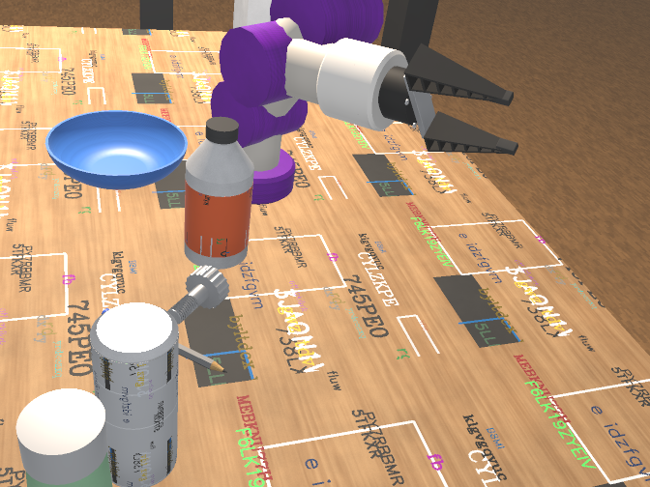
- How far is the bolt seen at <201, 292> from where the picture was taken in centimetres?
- 62.5 centimetres
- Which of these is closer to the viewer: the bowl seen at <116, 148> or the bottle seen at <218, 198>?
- the bottle
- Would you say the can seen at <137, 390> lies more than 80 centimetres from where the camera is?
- no
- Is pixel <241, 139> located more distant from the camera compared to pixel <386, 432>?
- yes
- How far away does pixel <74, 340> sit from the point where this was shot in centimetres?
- 59.2 centimetres
